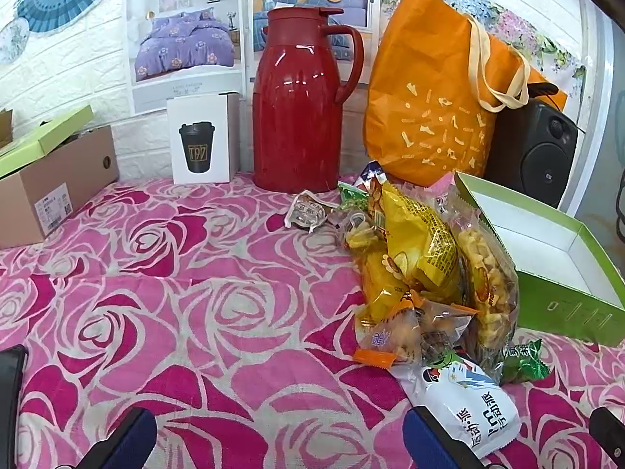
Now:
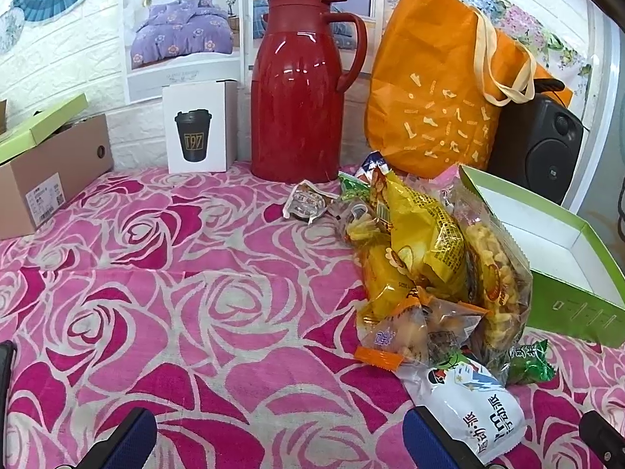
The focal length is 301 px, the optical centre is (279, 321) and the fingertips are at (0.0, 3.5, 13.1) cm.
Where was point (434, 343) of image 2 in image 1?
[427, 343]
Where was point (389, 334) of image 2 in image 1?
[384, 335]
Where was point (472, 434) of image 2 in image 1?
[466, 429]
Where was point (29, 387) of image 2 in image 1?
[41, 389]
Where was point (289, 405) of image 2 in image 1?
[291, 403]
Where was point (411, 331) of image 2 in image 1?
[404, 331]
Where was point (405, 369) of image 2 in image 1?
[401, 369]
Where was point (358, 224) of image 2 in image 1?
[357, 232]
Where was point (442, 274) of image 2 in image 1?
[435, 278]
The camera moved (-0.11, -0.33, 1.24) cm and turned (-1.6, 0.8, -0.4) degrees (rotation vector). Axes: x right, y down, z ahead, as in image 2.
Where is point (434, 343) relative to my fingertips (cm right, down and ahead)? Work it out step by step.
Match in image 1: (427, 343)
Lens distortion: large, but it has little effect on this depth
Corrected for the turn = (427, 343) rotated by (1.6, -0.8, 0.4) degrees = (421, 335)
Disparity in x = 421 - 434 = -13 px
Pixels from centre = 421 - 279 = 142 px
Depth = (focal length × move right - pixels from centre × move ahead) / disparity = (301 × (-0.11) - 142 × 1.24) / (-13) = (-33.11 - 176.08) / (-13) = -209.19 / (-13) = 16.1 cm
Right of the camera ≈ 9.1 cm
Down from the camera ≈ 1.3 cm
From the fingertips = (right, down, depth) - fingertips = (9.1, 1.3, 16.1) - (0.0, 3.5, 13.1) = (9.1, -2.2, 3.0) cm
Between the fingers? no
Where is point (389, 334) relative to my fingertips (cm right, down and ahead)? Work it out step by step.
Match in image 1: (384, 335)
Lens distortion: small
Corrected for the turn = (384, 335) rotated by (1.6, -0.8, 0.4) degrees = (379, 327)
Disparity in x = 379 - 389 = -10 px
Pixels from centre = 379 - 279 = 100 px
Depth = (focal length × move right - pixels from centre × move ahead) / disparity = (301 × (-0.11) - 100 × 1.24) / (-10) = (-33.11 - 124) / (-10) = -157.11 / (-10) = 15.7 cm
Right of the camera ≈ 6.0 cm
Down from the camera ≈ 0.7 cm
From the fingertips = (right, down, depth) - fingertips = (6.0, 0.7, 15.7) - (0.0, 3.5, 13.1) = (6.0, -2.8, 2.6) cm
Between the fingers? no
